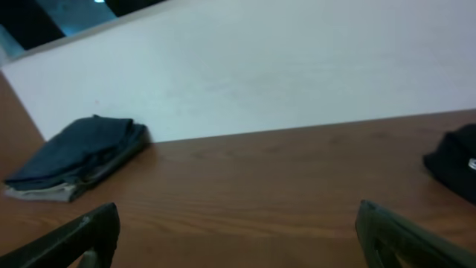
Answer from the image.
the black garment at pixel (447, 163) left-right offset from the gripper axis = right 29.4 centimetres
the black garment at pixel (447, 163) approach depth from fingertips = 21.7 centimetres
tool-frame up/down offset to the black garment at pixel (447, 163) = down 10.6 centimetres
